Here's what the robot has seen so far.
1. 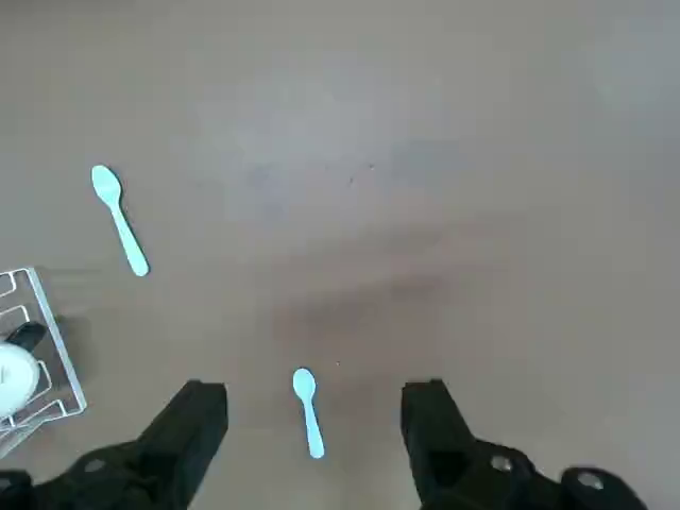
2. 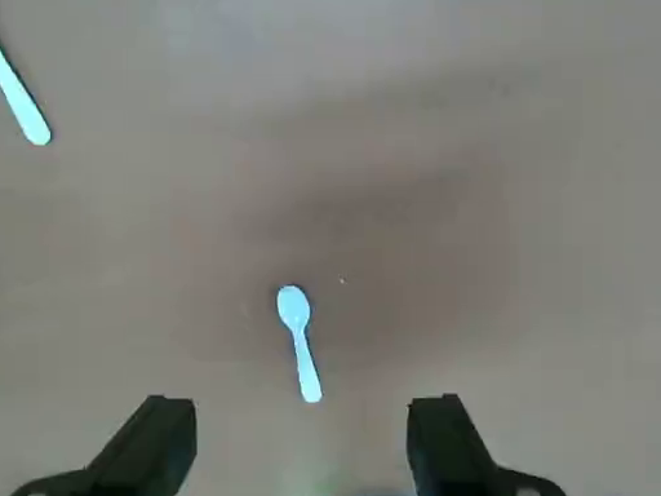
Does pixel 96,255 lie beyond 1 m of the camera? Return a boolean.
false
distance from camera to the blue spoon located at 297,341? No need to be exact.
0.55 m
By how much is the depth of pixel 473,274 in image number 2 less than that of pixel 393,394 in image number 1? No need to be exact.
0.12 m
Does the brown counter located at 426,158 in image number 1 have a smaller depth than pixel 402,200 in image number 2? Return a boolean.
false
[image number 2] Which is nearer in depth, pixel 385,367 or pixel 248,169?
pixel 248,169
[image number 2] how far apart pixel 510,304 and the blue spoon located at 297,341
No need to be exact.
0.23 m
